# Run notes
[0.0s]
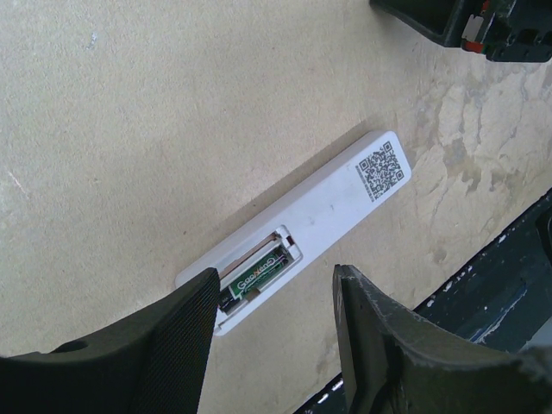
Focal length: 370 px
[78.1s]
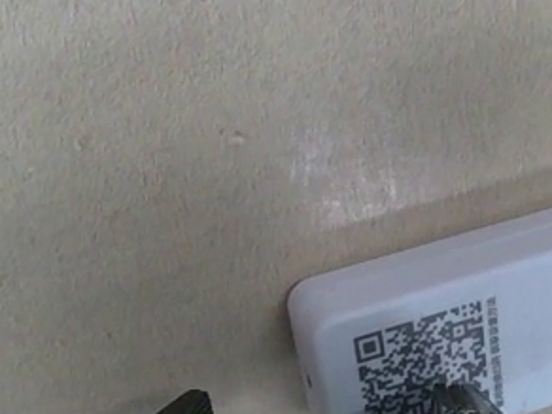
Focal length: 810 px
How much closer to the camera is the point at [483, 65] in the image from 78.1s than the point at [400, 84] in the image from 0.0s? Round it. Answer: 3 in
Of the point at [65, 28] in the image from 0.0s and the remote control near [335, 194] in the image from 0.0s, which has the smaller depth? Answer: the point at [65, 28] in the image from 0.0s
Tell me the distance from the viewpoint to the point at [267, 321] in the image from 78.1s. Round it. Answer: 6 in
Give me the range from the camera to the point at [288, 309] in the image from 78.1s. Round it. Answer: 6 in
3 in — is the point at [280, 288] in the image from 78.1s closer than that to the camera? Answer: nope
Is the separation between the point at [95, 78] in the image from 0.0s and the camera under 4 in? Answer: nope
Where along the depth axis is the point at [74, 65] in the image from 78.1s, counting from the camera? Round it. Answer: 5 in
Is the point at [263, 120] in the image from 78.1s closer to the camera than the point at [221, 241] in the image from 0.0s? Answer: yep
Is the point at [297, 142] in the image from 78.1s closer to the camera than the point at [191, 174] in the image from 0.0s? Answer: yep
